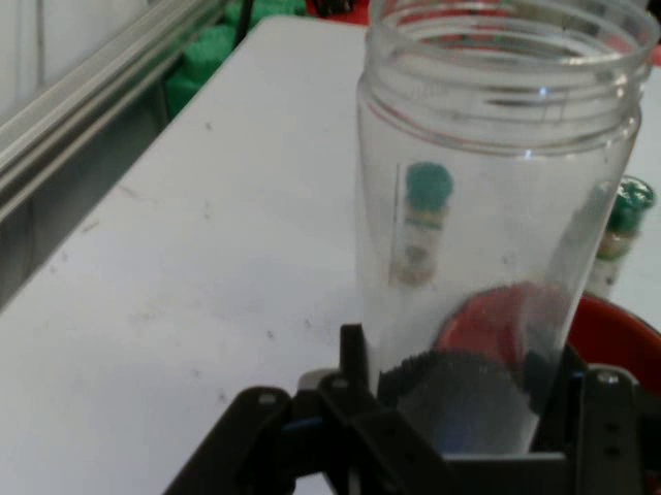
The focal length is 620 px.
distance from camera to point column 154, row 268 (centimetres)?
Approx. 50.1 cm.
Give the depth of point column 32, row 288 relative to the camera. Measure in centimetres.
Approx. 48.1 cm.
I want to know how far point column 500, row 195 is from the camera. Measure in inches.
Approx. 4.8 in.
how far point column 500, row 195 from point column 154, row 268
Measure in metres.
Approx. 0.419 m.
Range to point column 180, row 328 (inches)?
Approx. 17.9 in.
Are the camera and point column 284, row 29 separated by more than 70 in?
No.
